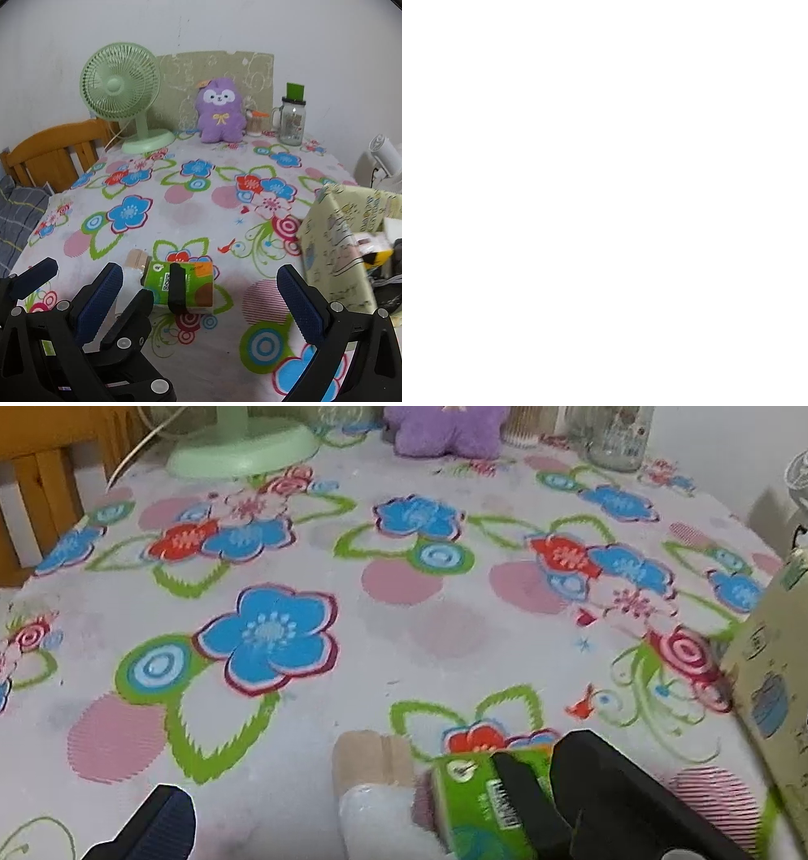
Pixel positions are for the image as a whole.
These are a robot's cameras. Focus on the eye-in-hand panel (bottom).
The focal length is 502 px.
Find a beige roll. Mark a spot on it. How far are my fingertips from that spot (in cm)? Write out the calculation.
Where the fingertips would meet: pixel (395, 779), depth ~ 13.1 cm
Beige roll: pixel (367, 762), depth ~ 19.6 cm
Ahead = object depth - fingertip depth = 19.6 - 13.1 = 6.5 cm
Right of the fingertips ~ -1.1 cm
Down from the fingertips ~ 1.0 cm
Distance = sqrt(ahead**2 + right**2 + down**2) = sqrt(6.5**2 + (-1.1)**2 + 1.0**2) = 6.7 cm
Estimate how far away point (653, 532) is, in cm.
41.7
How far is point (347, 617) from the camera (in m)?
0.30
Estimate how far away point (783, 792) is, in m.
0.19
